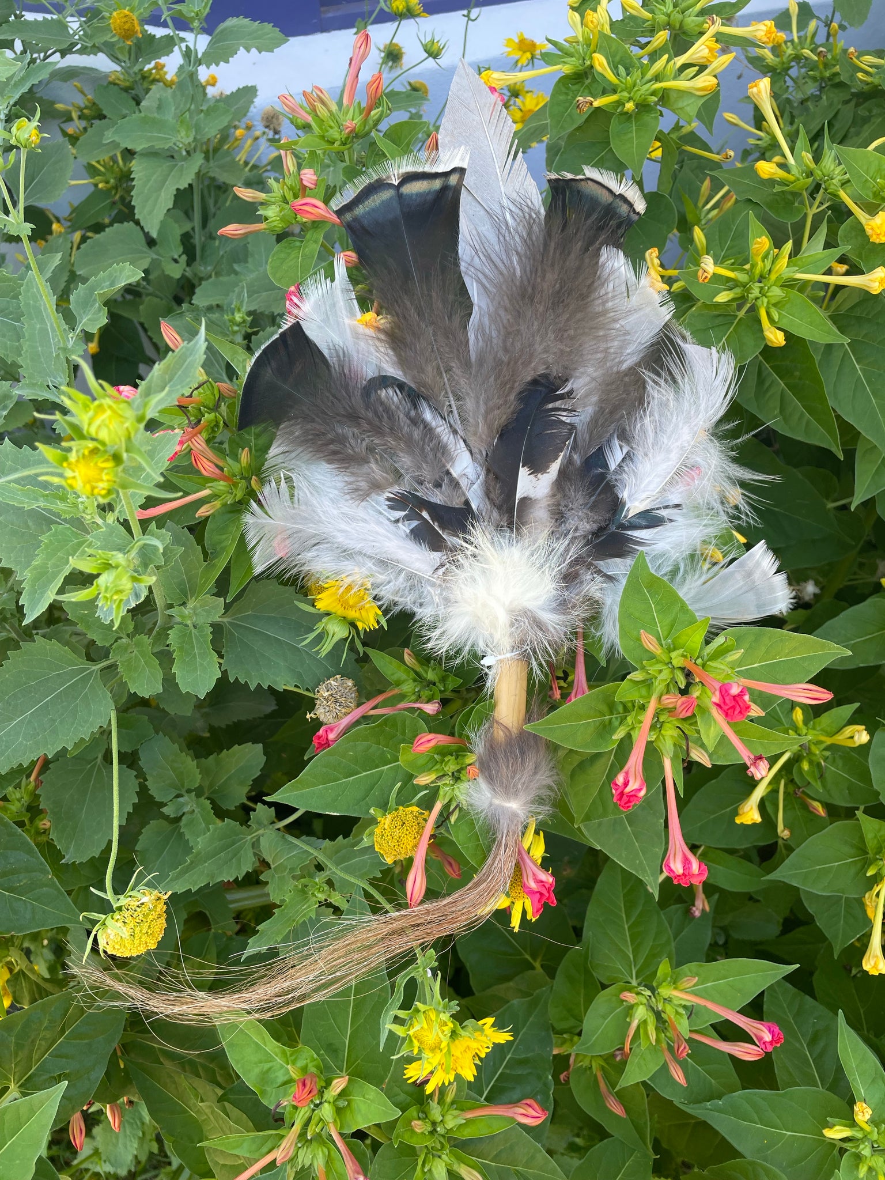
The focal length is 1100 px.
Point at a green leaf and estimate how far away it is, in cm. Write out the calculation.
Pixel: (355, 770)
Endpoints: (290, 806), (425, 726)
Span in pixels = sqrt((425 - 290)^2 + (806 - 726)^2) = 157 px
Real span: about 6.0 cm
Depth = focal length * real span / span in pixels = 1100 * 6.0 / 157 = 42.0 cm
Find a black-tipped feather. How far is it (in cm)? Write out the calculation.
Pixel: (281, 378)
Endpoints: (241, 430), (309, 337)
Span in pixels = sqrt((309 - 241)^2 + (430 - 337)^2) = 115 px
Real span: about 4.0 cm
Depth = focal length * real span / span in pixels = 1100 * 4.0 / 115 = 38.3 cm
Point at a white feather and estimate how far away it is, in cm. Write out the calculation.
Pixel: (486, 183)
Endpoints: (462, 60), (479, 332)
Span in pixels = sqrt((479 - 462)^2 + (332 - 60)^2) = 273 px
Real span: about 10.0 cm
Depth = focal length * real span / span in pixels = 1100 * 10.0 / 273 = 40.3 cm
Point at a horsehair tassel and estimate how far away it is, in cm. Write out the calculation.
Pixel: (348, 933)
Endpoints: (185, 1022), (539, 742)
Span in pixels = sqrt((539 - 185)^2 + (1022 - 742)^2) = 451 px
Real span: about 16.7 cm
Depth = focal length * real span / span in pixels = 1100 * 16.7 / 451 = 40.7 cm
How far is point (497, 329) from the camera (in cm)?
37.8
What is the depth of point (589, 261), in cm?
37.8
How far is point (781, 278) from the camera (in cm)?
42.3
